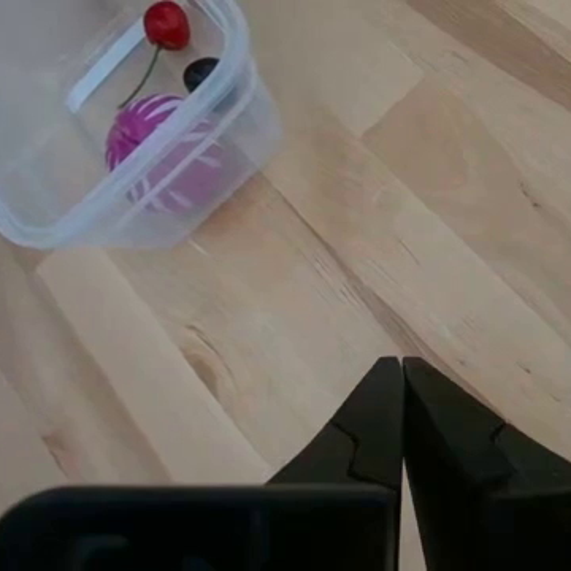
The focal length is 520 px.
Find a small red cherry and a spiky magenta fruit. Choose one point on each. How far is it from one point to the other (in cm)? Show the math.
Small red cherry: at (165, 24), depth ≈ 26.9 cm
Spiky magenta fruit: at (164, 151), depth ≈ 18.7 cm
Gap in the image plane ≈ 9.4 cm
Depth gap = 26.9 - 18.7 = 8.2 cm
Straight-line distance = sqrt(gap in the image plane^2 + depth gap^2) = sqrt(9.4^2 + 8.2^2) = 12.5 cm
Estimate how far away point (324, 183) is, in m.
0.259
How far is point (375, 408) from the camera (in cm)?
8.0
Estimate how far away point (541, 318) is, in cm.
22.7
